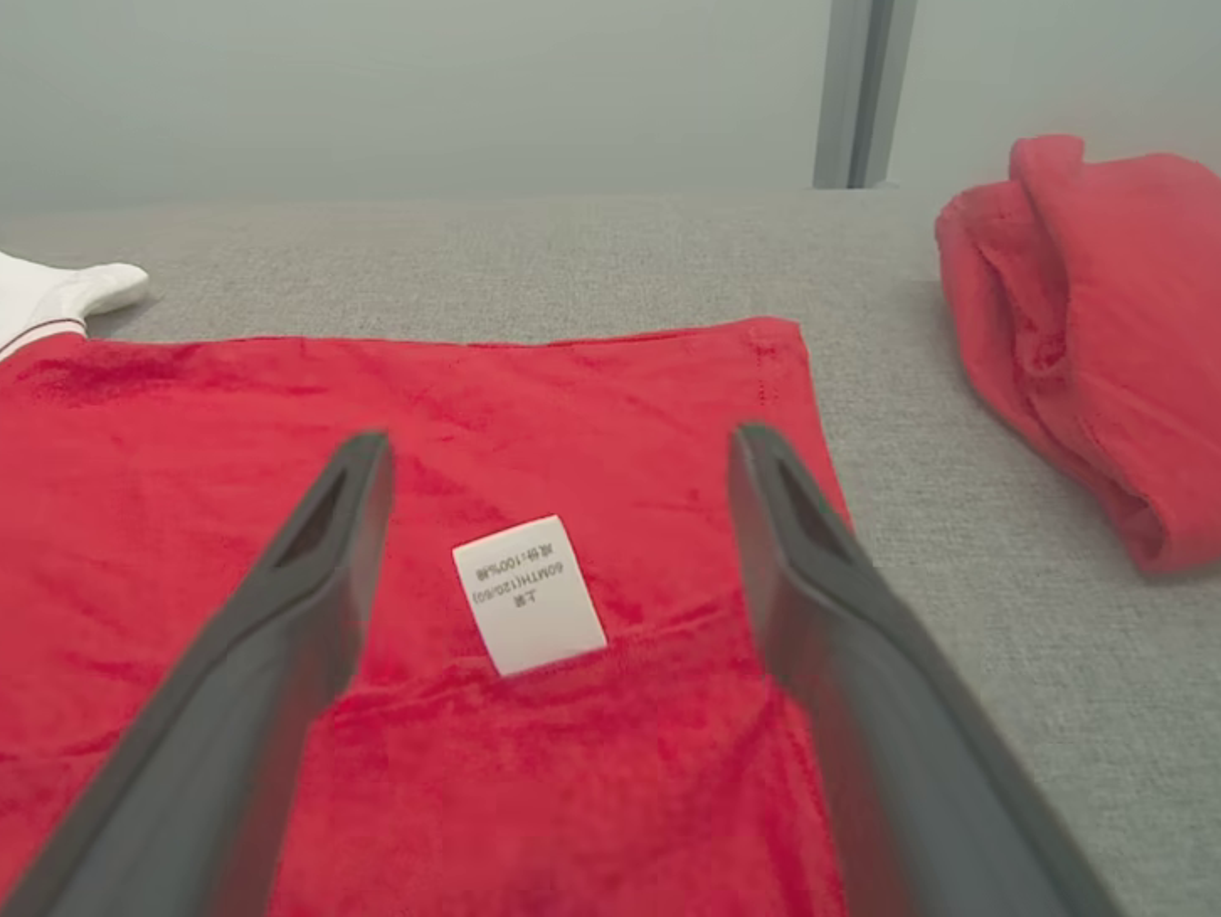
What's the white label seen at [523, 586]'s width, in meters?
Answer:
About 0.025 m.
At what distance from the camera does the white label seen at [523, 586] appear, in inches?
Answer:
About 7.1 in.
